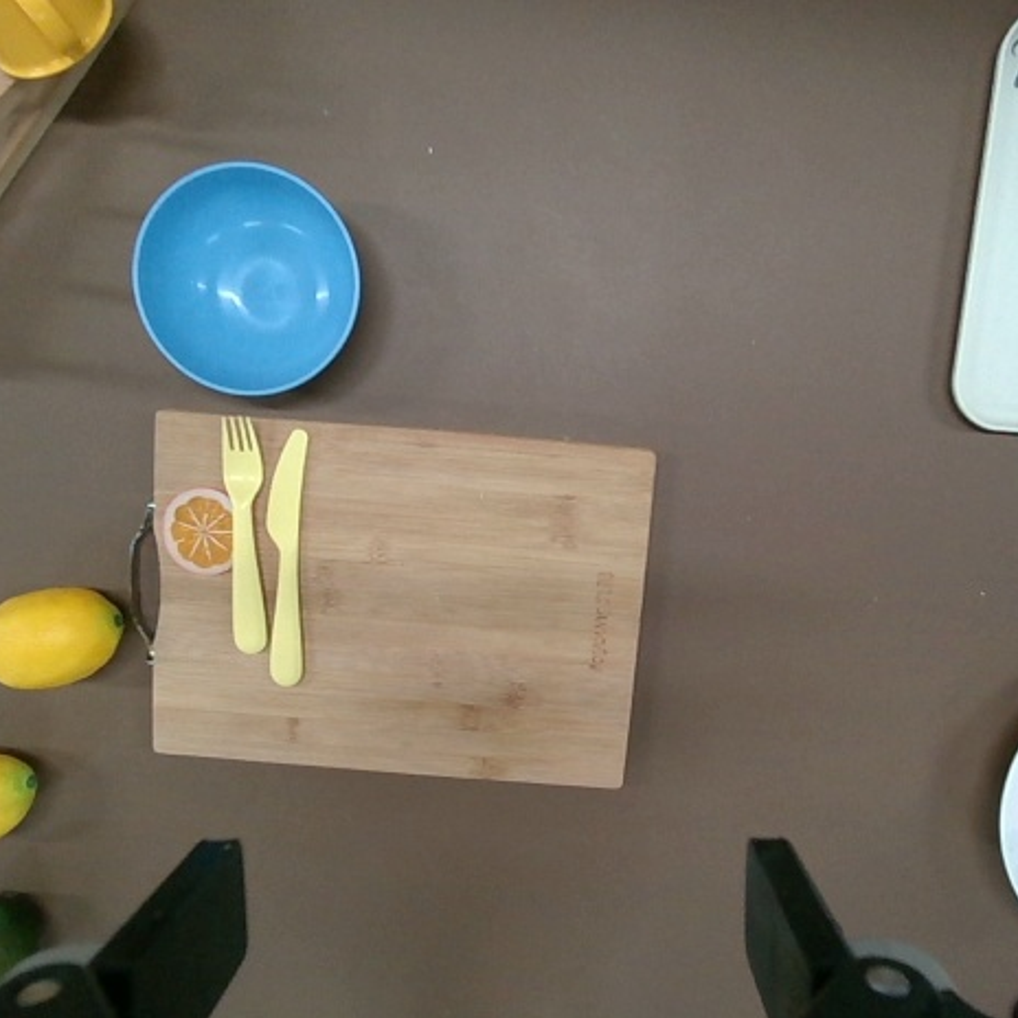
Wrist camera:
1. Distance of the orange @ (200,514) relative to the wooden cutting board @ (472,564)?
182 millimeters
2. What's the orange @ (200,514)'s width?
46 millimeters
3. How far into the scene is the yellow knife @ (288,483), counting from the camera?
556 millimeters
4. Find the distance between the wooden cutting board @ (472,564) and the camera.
568 millimeters
